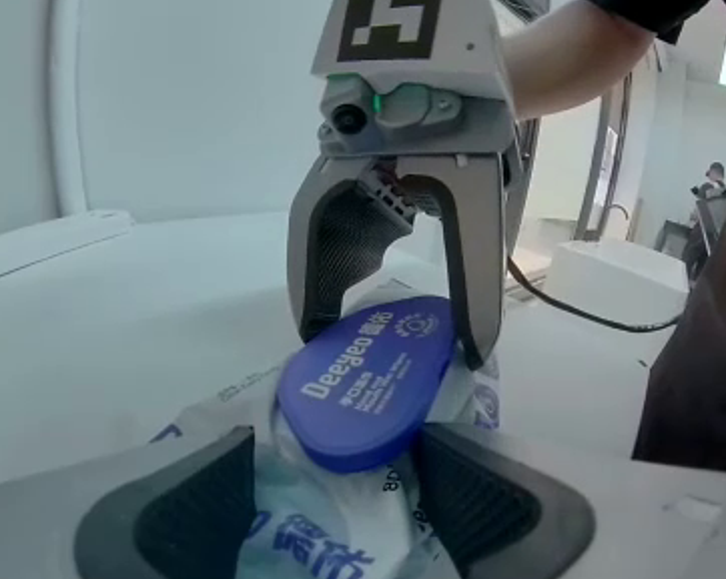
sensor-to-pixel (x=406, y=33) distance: 0.108m
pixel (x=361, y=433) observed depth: 0.089m
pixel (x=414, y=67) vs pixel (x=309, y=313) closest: Pixel (x=414, y=67)
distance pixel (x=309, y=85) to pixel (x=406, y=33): 0.525m
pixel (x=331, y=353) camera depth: 0.114m
